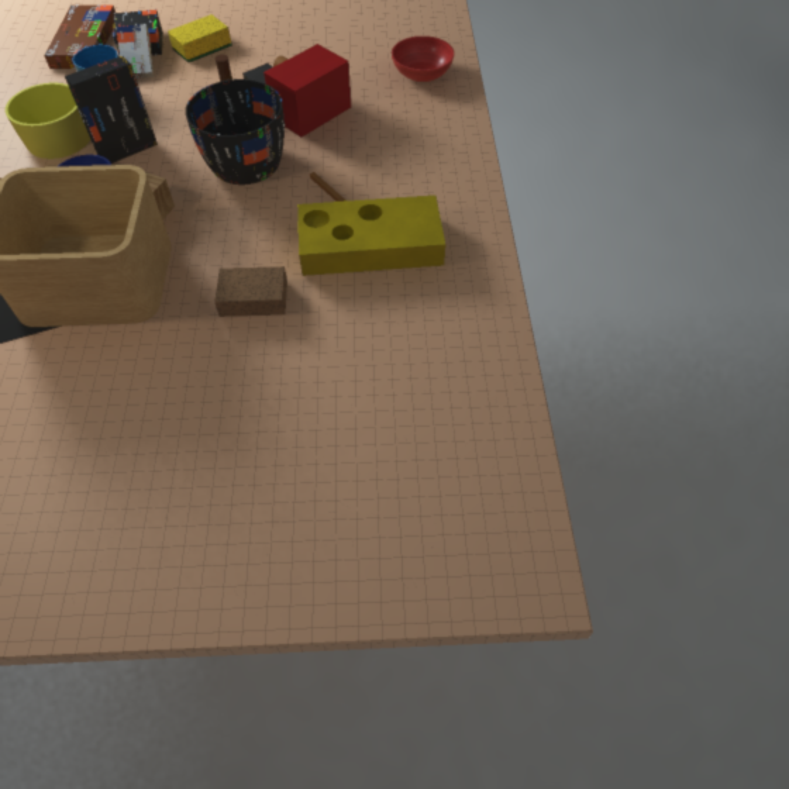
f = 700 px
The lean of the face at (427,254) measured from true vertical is 0 degrees.
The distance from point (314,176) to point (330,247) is 0.20 m.
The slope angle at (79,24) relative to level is 0 degrees.
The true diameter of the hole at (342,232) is 0.03 m.
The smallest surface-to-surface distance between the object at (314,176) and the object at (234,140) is 0.05 m.
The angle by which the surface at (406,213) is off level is 0 degrees.
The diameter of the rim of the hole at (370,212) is 0.04 m.
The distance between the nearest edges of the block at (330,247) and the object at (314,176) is 0.02 m.
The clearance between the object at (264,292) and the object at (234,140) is 0.20 m.
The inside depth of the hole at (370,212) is 0.02 m.
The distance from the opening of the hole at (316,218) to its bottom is 0.01 m.
